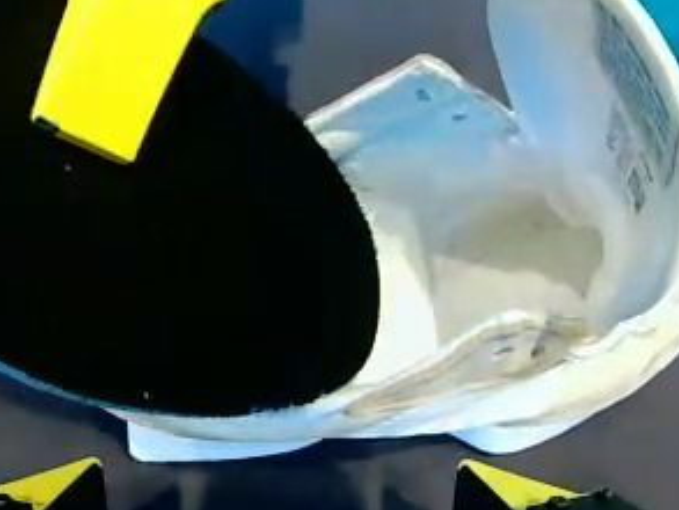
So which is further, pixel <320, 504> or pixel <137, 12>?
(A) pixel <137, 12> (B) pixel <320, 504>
(B) pixel <320, 504>
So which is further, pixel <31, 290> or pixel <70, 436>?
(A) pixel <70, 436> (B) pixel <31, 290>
(A) pixel <70, 436>
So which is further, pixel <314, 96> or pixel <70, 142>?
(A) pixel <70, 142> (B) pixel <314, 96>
(B) pixel <314, 96>
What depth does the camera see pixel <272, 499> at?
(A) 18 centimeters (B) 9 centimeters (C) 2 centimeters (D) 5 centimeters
(A) 18 centimeters
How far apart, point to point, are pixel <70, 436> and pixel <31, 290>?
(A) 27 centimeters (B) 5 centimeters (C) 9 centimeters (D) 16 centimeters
(D) 16 centimeters
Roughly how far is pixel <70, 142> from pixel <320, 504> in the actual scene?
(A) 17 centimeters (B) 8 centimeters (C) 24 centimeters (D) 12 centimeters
(A) 17 centimeters
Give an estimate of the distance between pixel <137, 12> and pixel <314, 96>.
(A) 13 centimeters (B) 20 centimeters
(B) 20 centimeters
